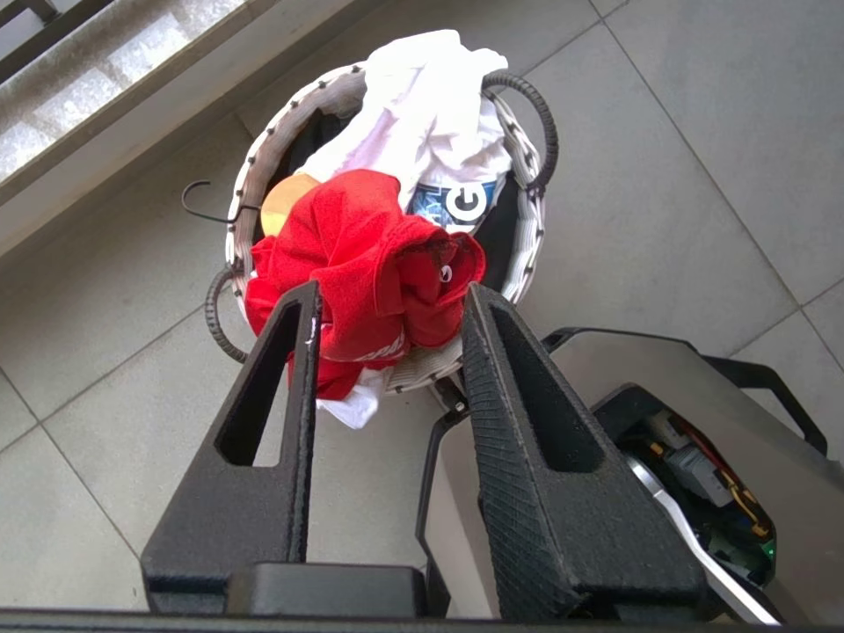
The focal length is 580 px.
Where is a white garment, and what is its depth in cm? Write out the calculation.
Location: (424, 134)
Opposite edges: (366, 92), (503, 174)
Span in pixels = √((503 - 366)² + (174 - 92)²) = 160 px
Actual span ≈ 18.2 cm
Depth = focal length · actual span / span in pixels = 580 · 18.2 / 160 = 66.0 cm
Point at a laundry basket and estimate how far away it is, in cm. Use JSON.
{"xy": [334, 93], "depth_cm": 69.0}
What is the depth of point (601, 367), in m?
0.76
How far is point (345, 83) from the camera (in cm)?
67.3
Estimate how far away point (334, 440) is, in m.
1.08
